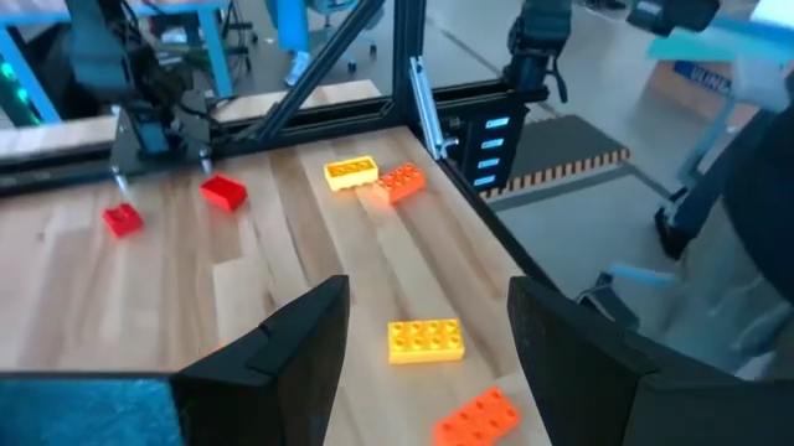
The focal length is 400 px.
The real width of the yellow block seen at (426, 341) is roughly 34 mm.
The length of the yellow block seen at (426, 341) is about 64 mm.
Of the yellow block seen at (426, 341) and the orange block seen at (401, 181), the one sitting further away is the orange block.
